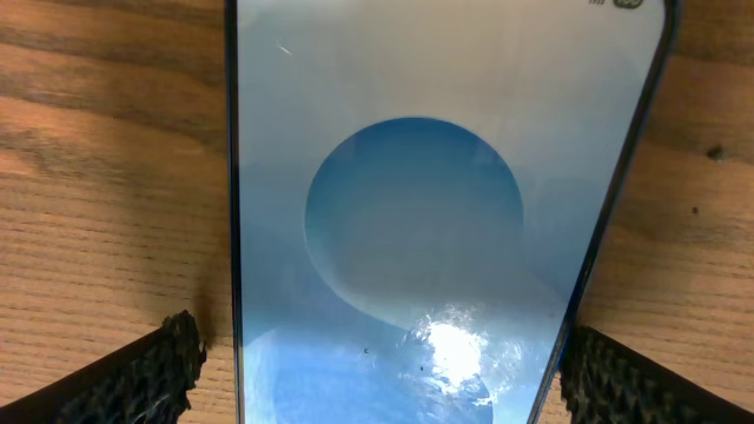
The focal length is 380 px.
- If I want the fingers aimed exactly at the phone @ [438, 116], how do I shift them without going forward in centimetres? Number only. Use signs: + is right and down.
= (1.2, -5.7)
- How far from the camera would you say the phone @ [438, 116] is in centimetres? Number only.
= 7.1
